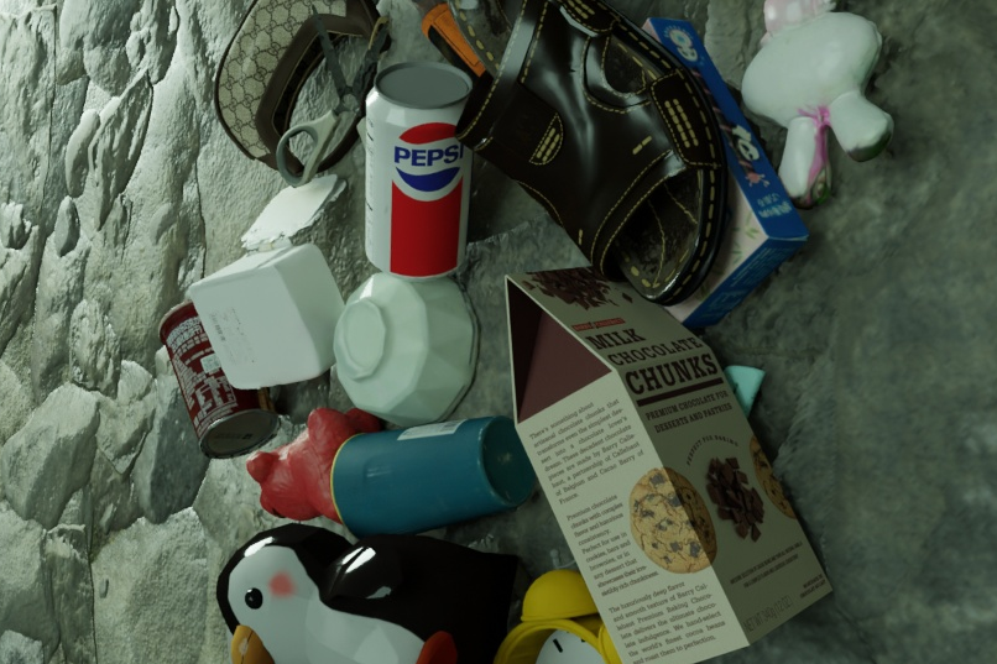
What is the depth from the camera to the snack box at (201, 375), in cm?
94.4
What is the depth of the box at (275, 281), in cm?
89.2
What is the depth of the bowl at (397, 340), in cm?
79.5
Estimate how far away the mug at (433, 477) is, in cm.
74.4
